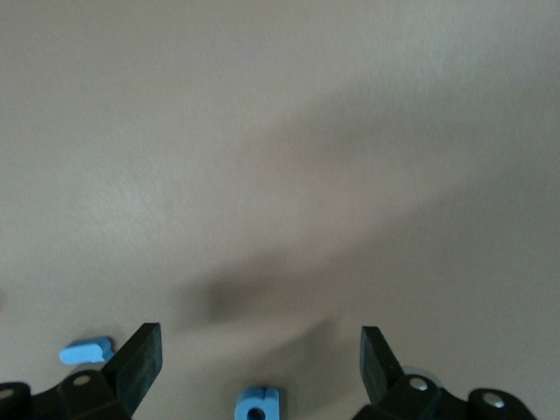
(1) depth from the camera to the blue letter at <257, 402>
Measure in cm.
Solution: 18.0 cm.
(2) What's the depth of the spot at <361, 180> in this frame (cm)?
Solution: 16.8 cm.
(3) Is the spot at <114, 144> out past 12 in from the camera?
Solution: No.
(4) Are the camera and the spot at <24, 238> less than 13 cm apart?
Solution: No.
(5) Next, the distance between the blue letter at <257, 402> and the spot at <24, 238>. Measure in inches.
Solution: 5.9 in.
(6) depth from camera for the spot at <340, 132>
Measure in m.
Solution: 0.165 m.
